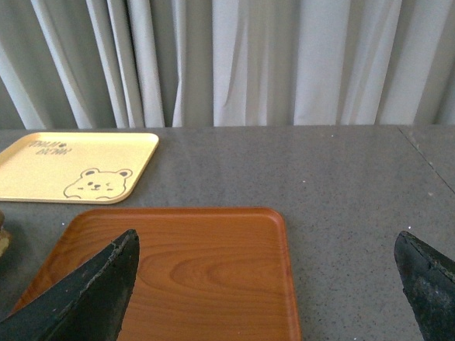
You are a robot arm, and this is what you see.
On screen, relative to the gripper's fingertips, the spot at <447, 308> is lower.
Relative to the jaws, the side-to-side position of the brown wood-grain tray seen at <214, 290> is 4.0 cm left.
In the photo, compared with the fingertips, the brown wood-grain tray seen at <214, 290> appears lower.
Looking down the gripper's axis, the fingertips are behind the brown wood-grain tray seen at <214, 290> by 16.0 cm.
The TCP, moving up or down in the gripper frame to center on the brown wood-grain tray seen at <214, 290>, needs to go 22.7 cm down.
